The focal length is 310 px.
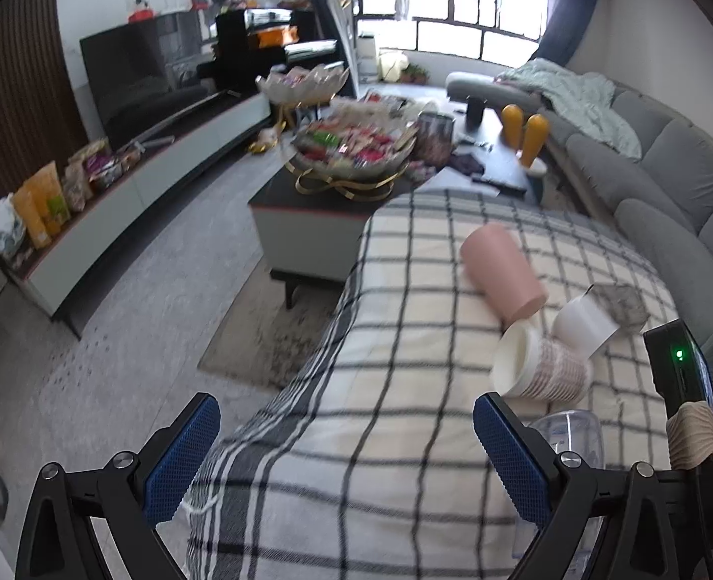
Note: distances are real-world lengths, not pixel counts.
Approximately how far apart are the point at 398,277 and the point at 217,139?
170.6cm

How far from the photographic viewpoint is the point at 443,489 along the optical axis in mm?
211

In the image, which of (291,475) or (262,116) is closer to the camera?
(291,475)

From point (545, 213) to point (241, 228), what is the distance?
3.918 feet

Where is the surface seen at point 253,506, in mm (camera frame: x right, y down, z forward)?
(-71, 148, 166)

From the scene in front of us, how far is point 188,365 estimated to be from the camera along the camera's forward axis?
837 millimetres

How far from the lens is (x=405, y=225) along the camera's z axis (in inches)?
17.73

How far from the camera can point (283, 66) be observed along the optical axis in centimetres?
183.5

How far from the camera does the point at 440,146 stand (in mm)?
756

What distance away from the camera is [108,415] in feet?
2.270

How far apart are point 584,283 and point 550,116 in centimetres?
197.0

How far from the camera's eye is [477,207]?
0.488 meters

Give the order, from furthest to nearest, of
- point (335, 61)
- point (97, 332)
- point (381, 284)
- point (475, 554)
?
point (335, 61), point (97, 332), point (381, 284), point (475, 554)

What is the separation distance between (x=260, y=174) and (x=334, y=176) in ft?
4.093

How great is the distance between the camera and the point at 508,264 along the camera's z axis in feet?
1.026

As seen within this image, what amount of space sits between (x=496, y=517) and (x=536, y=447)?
20.3 cm

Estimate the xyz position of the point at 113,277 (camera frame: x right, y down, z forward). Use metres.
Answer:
(-1.143, -0.077, 1.125)

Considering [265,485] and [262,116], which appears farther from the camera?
[262,116]

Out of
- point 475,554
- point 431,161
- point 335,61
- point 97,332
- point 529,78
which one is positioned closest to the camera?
point 475,554

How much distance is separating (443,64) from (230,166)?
145.94 inches

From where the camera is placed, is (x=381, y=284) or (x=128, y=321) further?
(x=128, y=321)

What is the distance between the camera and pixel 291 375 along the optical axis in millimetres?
814

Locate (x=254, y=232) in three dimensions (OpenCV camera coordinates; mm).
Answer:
(-443, -255, 1275)
